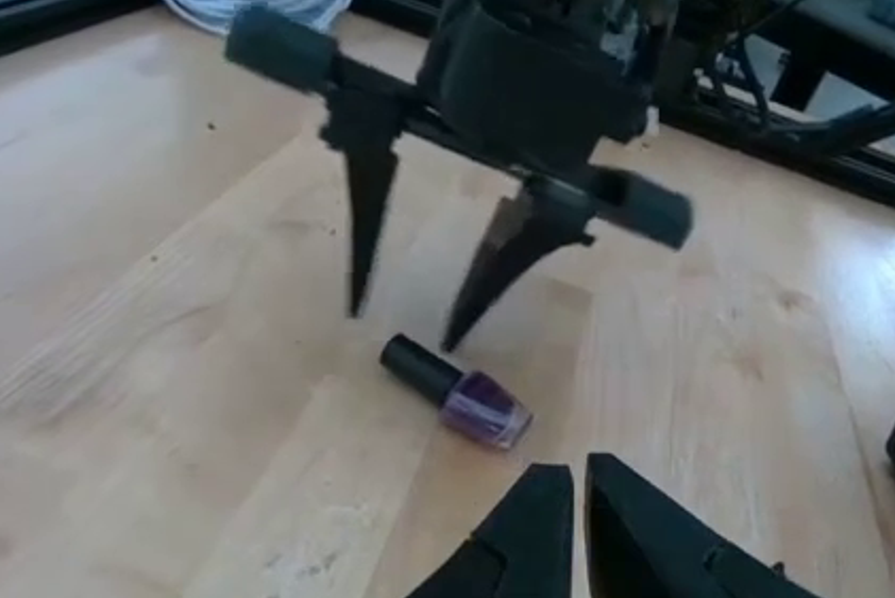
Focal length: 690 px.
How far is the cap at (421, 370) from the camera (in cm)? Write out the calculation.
True span ≈ 3.3 cm
Edge pixels: (384, 346), (452, 391)
Span in pixels = √((452 - 384)² + (391 - 346)²) = 82 px
Depth = focal length × true span / span in pixels = 690 × 3.3 / 82 = 27.8 cm
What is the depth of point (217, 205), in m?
0.33
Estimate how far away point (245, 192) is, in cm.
34.5
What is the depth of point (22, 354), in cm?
23.7
